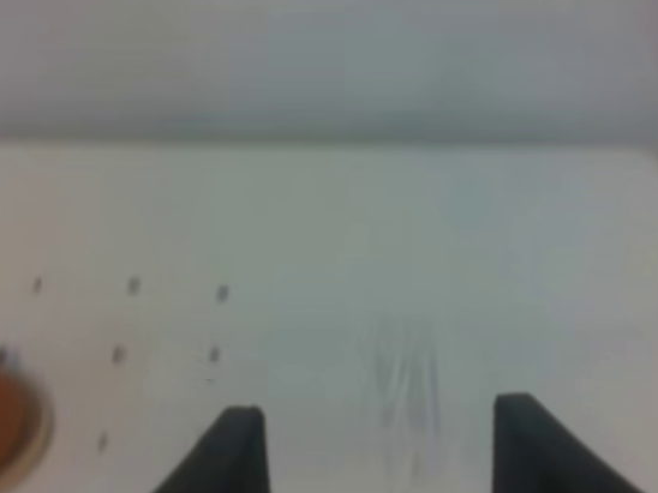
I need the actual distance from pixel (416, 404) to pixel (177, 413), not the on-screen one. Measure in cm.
I'd say 16.7 cm.
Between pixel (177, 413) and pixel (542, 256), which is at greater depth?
The farther one is pixel (542, 256).
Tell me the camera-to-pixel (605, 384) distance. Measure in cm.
It's 52.8 cm away.
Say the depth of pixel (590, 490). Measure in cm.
Depth: 8.5 cm.
